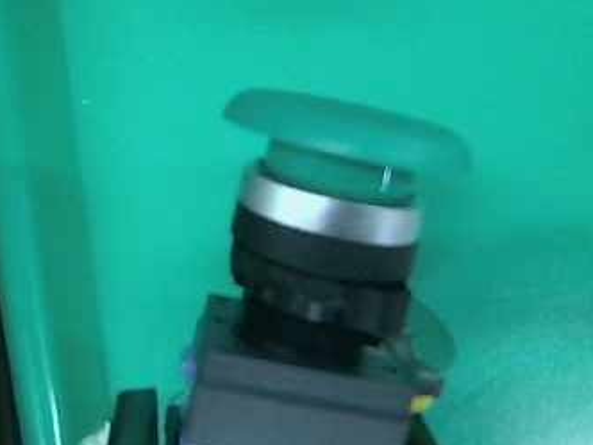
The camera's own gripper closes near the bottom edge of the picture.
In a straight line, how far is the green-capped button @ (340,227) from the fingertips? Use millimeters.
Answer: 59 millimetres.
